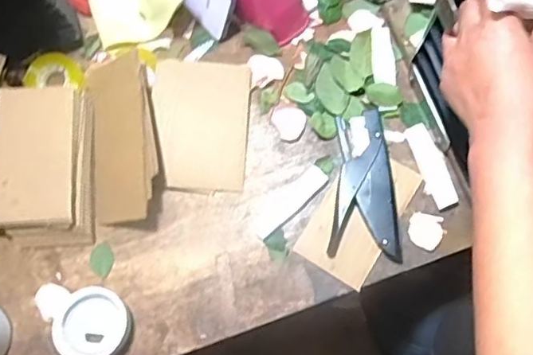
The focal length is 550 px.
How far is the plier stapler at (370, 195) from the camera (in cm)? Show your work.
Edges: (377, 109), (377, 246)
True size ≈ 14.1 cm
Apparent size = 246 − 109 = 137 px
Depth = focal length × true size / apparent size = 550 × 14.1 / 137 = 56.6 cm
